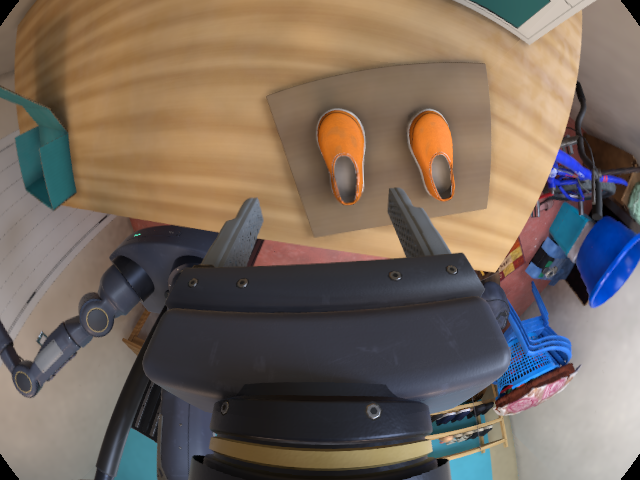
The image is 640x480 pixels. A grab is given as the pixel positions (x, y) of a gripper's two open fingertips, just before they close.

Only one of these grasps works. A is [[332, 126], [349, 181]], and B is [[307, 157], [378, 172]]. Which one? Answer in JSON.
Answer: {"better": "B", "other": "too_narrow"}

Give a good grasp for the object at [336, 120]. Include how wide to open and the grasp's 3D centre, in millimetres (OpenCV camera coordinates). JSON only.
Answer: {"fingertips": [[311, 154], [371, 156]], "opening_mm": 69, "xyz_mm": [24, -96, 249]}

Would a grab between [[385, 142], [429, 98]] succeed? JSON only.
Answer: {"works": false, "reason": "slips"}

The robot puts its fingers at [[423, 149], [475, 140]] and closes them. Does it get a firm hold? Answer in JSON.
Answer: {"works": false, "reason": "finger_hits_object"}

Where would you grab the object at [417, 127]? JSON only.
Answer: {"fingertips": [[403, 160], [455, 151]]}

